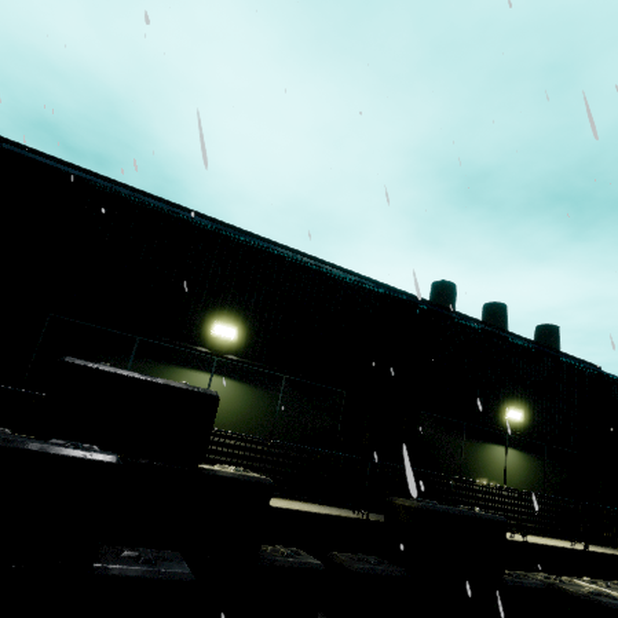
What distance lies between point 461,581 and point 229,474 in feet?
14.0

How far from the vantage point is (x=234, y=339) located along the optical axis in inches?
354

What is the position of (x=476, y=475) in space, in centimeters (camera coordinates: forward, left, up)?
(1072, -429, -434)

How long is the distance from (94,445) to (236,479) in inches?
70.1

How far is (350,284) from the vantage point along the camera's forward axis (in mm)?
10547

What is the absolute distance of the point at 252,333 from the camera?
9.25 meters

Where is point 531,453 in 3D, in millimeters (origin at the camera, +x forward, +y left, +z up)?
(11638, -6196, -4114)

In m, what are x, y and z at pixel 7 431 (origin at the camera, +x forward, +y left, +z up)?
(5.33, 3.57, -1.51)

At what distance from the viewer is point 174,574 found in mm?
4363

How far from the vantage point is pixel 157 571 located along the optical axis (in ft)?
14.2

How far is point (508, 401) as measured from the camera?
38.1 ft

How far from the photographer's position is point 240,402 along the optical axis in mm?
8892

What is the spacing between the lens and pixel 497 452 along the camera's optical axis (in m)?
11.2

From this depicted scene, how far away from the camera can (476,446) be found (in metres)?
11.0
